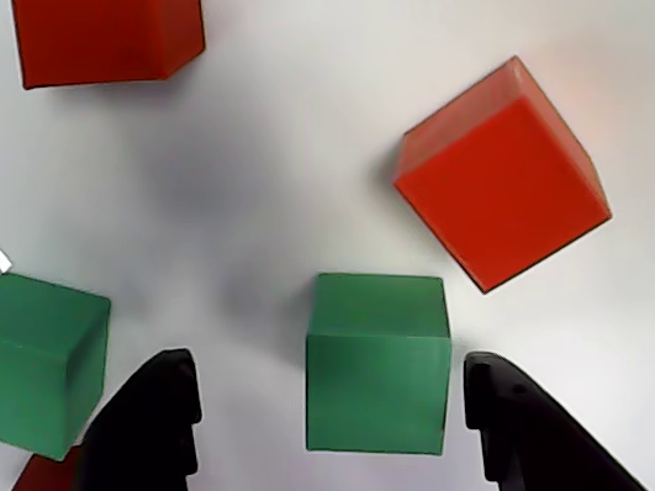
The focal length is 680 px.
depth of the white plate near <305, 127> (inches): 3.8
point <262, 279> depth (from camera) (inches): 4.2
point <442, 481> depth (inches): 4.7
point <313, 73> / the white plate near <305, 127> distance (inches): 0.3
